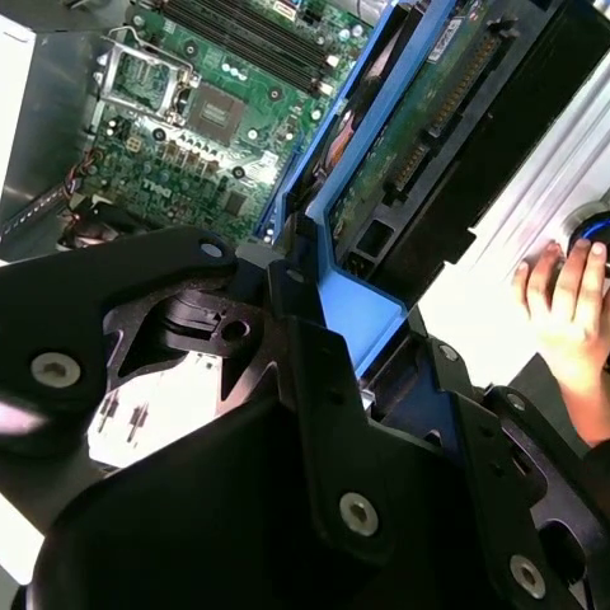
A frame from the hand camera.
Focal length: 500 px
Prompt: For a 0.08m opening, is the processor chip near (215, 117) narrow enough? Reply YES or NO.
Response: YES.

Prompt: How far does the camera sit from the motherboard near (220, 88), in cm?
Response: 41.5cm.

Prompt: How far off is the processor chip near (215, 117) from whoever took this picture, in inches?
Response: 16.7in.

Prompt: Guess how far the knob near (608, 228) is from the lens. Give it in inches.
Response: 18.4in.

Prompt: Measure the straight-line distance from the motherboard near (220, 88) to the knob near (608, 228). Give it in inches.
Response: 14.7in.

